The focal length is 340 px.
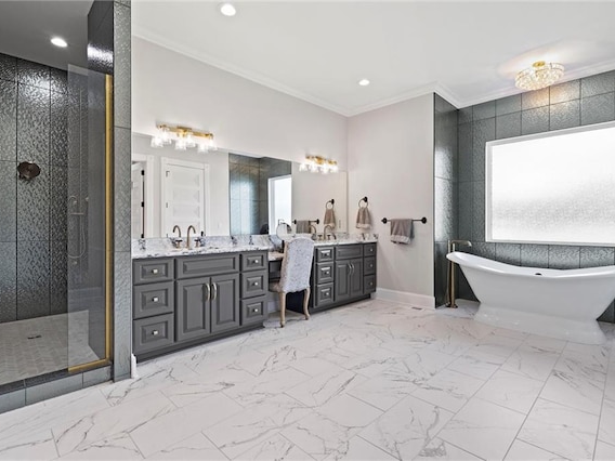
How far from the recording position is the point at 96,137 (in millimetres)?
2301

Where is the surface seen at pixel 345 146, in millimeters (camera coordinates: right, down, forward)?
(574, -1263, 5137)

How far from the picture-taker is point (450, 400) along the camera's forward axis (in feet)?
6.68

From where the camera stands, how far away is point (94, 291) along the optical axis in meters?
2.35

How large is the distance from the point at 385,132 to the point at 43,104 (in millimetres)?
4018

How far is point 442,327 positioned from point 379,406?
1822mm

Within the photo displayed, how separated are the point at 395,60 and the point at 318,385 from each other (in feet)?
10.5

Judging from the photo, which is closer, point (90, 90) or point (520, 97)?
point (90, 90)

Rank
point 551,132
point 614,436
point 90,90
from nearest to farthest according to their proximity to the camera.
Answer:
1. point 614,436
2. point 90,90
3. point 551,132

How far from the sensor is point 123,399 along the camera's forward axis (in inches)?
78.2

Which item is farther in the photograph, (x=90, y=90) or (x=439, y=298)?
(x=439, y=298)

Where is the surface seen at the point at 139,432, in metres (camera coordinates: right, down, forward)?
(-0.84, 1.01, 1.67)

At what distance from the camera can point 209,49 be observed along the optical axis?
326 centimetres

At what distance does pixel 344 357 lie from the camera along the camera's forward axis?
2680 millimetres

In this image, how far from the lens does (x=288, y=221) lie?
434 centimetres

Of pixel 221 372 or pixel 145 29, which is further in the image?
pixel 145 29

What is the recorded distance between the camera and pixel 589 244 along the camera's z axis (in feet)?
12.6

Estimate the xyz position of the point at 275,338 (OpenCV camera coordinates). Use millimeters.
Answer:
(-298, 995, 3124)

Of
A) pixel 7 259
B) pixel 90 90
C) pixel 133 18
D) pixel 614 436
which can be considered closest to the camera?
pixel 614 436

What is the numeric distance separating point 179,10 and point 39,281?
9.89 feet

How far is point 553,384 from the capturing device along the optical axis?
226 centimetres

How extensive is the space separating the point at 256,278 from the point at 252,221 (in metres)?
0.86

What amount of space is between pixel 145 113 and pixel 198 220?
3.54ft
